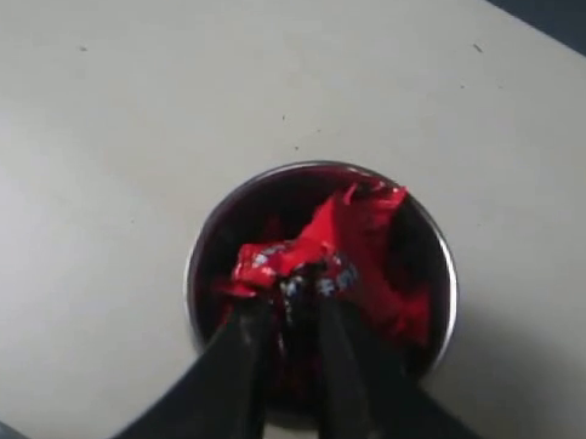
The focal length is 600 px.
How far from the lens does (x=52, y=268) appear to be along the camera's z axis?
0.742 feet

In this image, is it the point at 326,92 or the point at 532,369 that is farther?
the point at 326,92

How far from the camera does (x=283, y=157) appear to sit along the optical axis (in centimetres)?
24.3

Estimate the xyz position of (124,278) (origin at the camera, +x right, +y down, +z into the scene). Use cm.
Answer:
(-6.2, 2.2, 22.4)

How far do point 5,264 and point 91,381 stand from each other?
0.187 ft

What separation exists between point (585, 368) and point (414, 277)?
9.6cm

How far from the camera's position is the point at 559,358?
0.210 m

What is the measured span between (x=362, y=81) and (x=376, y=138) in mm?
29

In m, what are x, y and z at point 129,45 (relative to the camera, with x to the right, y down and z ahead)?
(-0.074, -0.078, 0.266)

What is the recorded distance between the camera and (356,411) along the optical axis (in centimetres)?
7.9

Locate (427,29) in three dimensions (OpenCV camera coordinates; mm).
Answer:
(61, -86, 266)

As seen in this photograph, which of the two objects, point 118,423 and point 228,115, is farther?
point 228,115

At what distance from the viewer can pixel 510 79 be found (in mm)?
254

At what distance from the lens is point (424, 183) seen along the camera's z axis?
0.237 metres

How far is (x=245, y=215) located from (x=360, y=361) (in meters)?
0.075

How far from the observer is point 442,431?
0.074 meters

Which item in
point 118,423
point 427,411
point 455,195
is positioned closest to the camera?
point 427,411

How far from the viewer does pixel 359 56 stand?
0.261m

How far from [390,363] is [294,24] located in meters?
0.209

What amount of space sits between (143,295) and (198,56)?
0.109m

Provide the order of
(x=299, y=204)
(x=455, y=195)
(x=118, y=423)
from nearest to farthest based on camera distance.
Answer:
1. (x=299, y=204)
2. (x=118, y=423)
3. (x=455, y=195)

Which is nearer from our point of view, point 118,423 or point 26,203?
point 118,423

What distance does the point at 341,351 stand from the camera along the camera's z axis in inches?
3.75
